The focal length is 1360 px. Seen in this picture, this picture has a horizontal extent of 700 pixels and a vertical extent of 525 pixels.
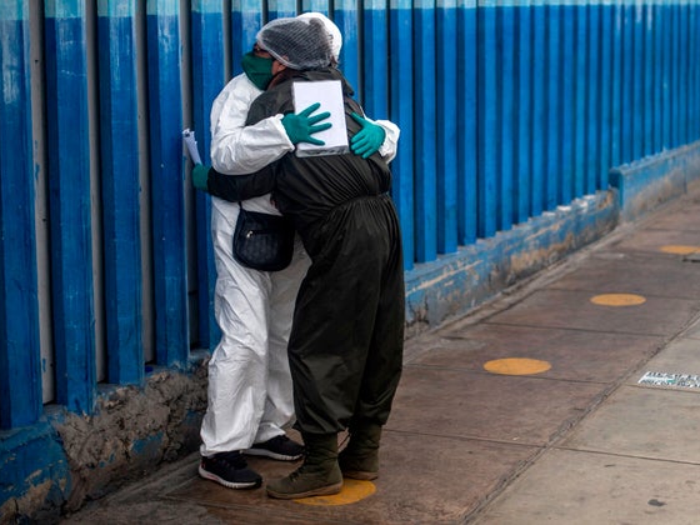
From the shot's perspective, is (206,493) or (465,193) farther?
(465,193)

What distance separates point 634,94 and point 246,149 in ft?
23.3

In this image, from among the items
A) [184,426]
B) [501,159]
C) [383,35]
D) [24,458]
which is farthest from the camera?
[501,159]

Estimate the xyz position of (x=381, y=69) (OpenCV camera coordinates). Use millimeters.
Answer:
(176, -1068, 7518)

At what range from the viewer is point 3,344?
492 cm

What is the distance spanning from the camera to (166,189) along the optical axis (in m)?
5.72

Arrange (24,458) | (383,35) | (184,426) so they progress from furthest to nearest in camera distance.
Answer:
(383,35) → (184,426) → (24,458)

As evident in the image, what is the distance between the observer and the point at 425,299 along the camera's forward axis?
25.8ft

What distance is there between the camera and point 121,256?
547cm

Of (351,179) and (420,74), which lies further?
(420,74)

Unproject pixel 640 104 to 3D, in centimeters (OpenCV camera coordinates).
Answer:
(250, -136, 1167)

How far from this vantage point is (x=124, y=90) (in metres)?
5.41

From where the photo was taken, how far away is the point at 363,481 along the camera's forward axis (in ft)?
17.9

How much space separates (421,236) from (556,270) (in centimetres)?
201

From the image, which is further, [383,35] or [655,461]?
[383,35]

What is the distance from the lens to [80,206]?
519 centimetres

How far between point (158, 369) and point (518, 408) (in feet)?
5.75

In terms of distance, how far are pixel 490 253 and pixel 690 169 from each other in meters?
4.99

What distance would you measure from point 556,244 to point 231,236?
480 centimetres

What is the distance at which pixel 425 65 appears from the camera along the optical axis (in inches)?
313

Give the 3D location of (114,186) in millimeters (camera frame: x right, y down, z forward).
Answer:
(-935, -300, 5402)

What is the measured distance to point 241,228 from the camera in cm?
534

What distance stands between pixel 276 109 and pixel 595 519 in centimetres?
193
